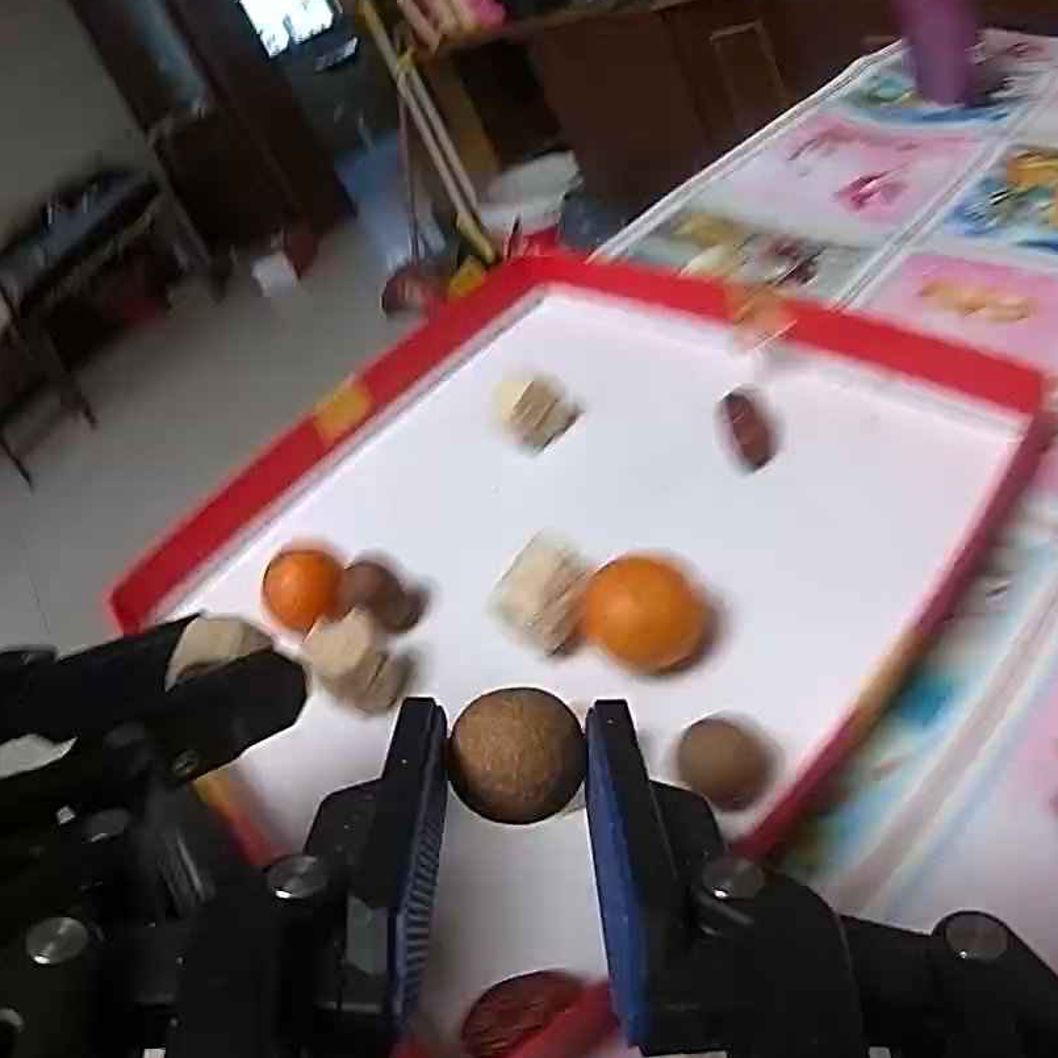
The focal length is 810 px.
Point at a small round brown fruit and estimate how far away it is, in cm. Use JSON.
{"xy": [519, 765], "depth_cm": 11.0}
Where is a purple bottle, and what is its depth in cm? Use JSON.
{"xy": [935, 19], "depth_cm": 41.1}
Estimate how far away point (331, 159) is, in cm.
350.6
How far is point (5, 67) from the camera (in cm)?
357.2
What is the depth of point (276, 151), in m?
3.33
